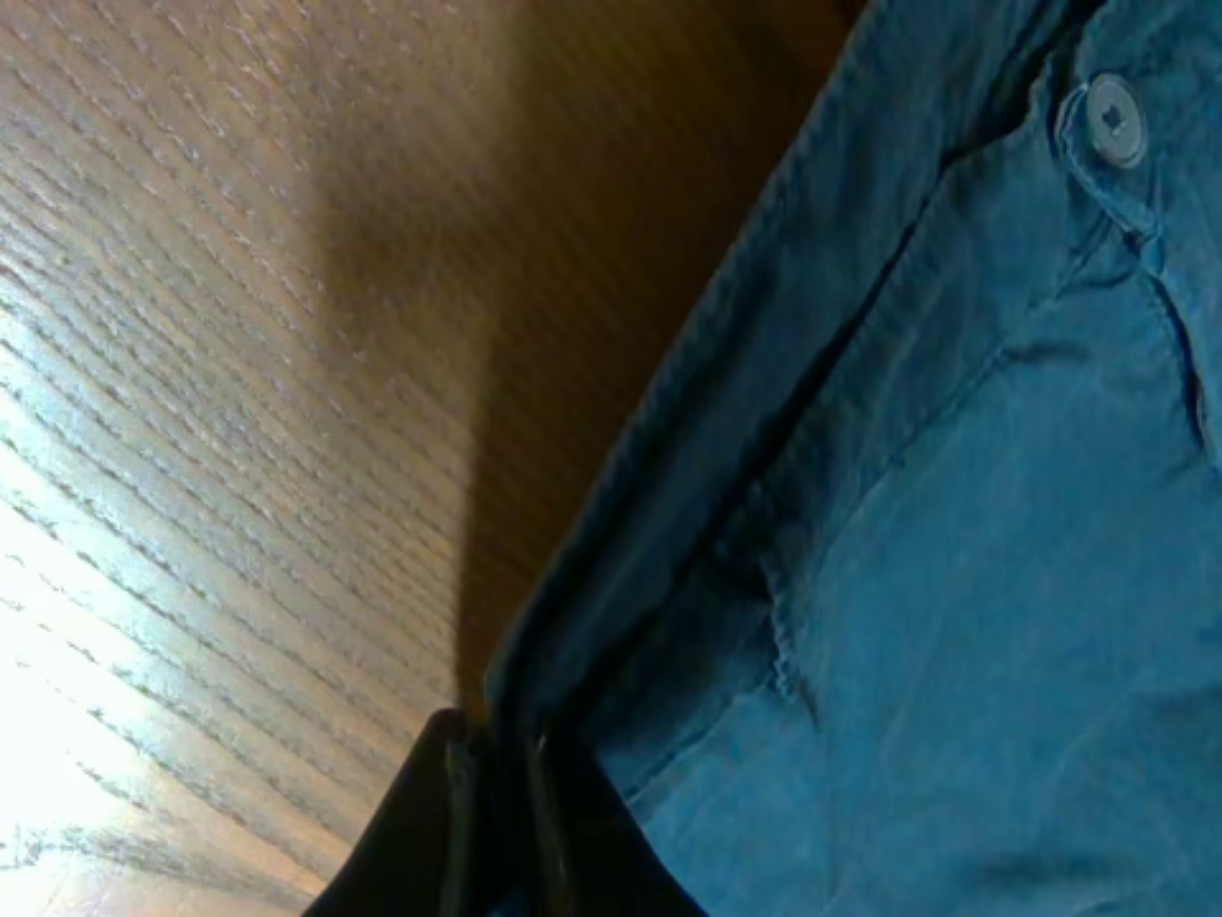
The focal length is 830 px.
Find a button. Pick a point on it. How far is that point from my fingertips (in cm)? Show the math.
Where the fingertips would meet: pixel (492, 751), depth ≈ 9.5 cm
Button: pixel (1118, 138), depth ≈ 15.3 cm
Ahead = object depth − fingertip depth = 15.3 − 9.5 = 5.8 cm
Right of the fingertips ≈ 11.7 cm
Down from the fingertips ≈ -9.4 cm
Total distance = √(ahead² + right² + down²) = √(5.8² + 11.7² + (-9.4)²) = 16.1 cm
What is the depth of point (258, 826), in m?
0.17
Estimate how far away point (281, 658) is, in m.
0.16
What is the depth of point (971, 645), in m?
0.18
